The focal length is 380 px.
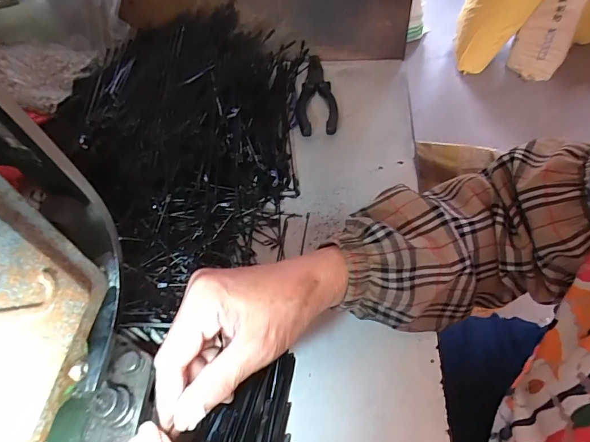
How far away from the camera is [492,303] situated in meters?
0.327

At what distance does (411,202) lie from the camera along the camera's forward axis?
11.64 inches

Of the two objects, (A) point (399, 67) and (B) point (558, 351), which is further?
(A) point (399, 67)

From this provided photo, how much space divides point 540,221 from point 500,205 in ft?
0.109

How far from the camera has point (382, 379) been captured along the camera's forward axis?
0.301 meters

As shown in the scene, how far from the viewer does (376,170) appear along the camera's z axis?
0.429 metres

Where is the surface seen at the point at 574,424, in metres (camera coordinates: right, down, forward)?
(0.181, 0.131, 0.244)

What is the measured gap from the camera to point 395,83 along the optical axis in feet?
1.706

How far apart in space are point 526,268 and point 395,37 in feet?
1.262

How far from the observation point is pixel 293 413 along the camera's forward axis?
0.293 m

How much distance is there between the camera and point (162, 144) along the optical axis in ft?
1.256

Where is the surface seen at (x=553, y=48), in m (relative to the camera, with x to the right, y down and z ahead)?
(1.128, -0.751, 1.600)

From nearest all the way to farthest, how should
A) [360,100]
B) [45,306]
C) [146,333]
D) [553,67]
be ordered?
1. [45,306]
2. [146,333]
3. [360,100]
4. [553,67]

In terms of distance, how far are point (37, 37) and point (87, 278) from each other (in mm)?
485

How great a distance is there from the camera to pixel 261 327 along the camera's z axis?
23.1 cm

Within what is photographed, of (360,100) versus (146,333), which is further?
(360,100)

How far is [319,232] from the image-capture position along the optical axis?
0.386 meters

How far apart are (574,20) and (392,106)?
1.607 m

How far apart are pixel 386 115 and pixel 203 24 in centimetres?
26.9

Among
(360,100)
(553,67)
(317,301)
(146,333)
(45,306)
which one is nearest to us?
(45,306)

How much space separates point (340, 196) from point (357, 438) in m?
0.225

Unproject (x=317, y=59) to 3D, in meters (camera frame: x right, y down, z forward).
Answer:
(0.035, -0.242, 0.564)

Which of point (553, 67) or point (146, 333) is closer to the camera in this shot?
point (146, 333)
